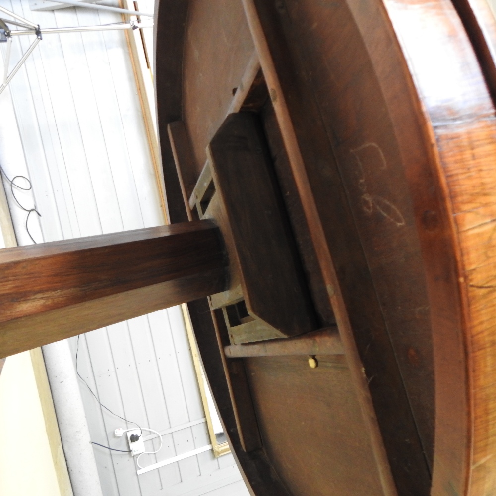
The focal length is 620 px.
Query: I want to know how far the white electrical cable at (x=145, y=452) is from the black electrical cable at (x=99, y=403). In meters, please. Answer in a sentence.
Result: The black electrical cable at (x=99, y=403) lies at a distance from the white electrical cable at (x=145, y=452) of about 0.31 m.
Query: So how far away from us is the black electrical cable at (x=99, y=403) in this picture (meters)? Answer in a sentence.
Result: The depth of the black electrical cable at (x=99, y=403) is 2.86 m.
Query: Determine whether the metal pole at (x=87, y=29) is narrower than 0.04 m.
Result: Yes.
